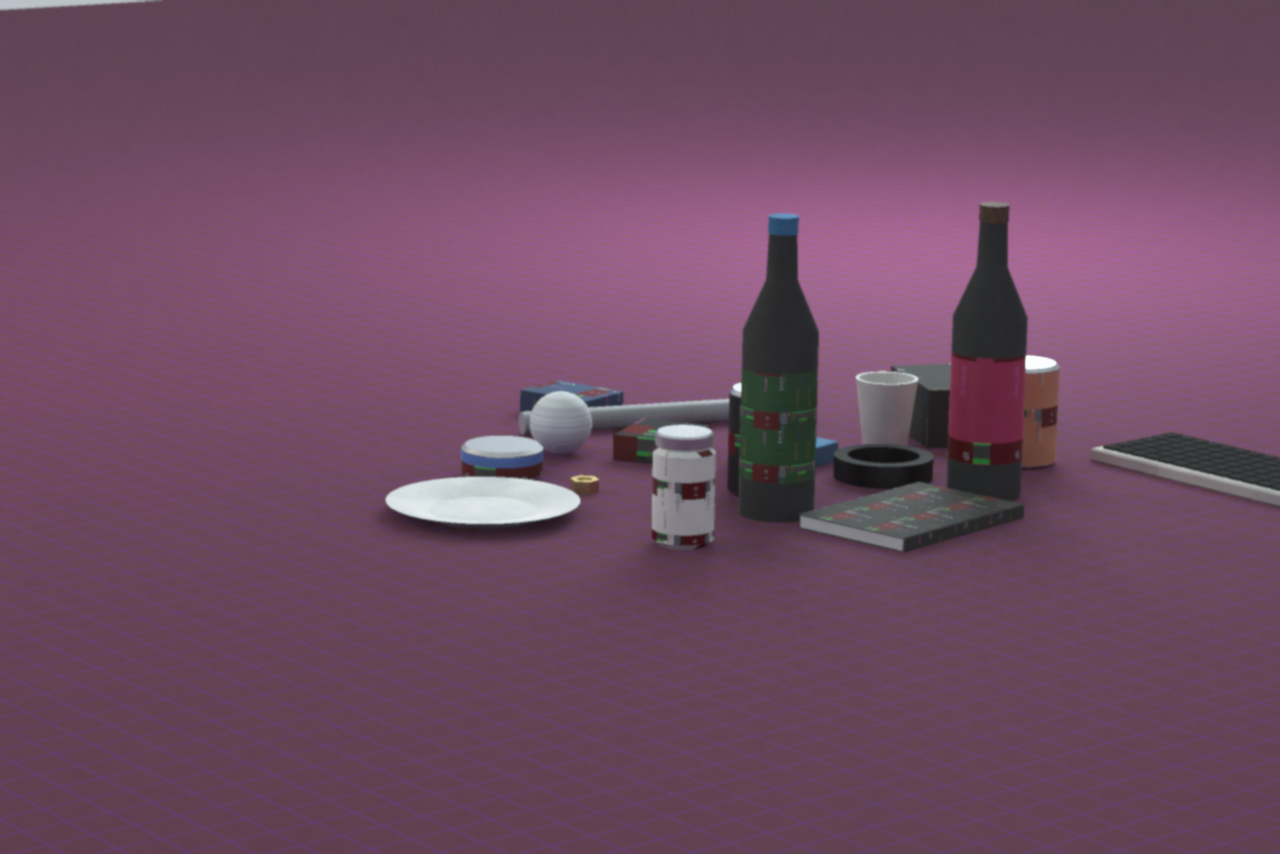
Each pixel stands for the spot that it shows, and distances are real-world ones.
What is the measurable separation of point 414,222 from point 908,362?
1191mm

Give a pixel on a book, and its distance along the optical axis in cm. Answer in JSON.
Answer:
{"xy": [911, 516], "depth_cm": 340.3}

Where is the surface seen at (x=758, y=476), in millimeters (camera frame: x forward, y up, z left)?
(3425, -49, -117)

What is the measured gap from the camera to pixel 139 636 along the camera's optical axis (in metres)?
3.003

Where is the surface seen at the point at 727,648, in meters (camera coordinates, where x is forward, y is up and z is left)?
(2.995, -0.192, -0.076)

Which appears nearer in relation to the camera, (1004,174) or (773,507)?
(773,507)

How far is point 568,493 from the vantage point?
3475 millimetres

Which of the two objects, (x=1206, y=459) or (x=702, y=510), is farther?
(x=1206, y=459)

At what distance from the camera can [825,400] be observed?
399.1 cm

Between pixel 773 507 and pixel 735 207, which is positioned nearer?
pixel 773 507

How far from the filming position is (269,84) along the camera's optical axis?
6.762m

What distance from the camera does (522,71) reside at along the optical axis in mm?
7032

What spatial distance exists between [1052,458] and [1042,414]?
0.054 metres

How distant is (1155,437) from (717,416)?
1.587 ft

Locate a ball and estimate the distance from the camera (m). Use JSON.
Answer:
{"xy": [560, 422], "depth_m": 3.669}

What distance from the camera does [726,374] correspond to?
13.536 feet

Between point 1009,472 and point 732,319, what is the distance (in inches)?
39.19

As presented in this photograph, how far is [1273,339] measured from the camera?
439.0cm

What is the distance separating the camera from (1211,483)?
3.587m
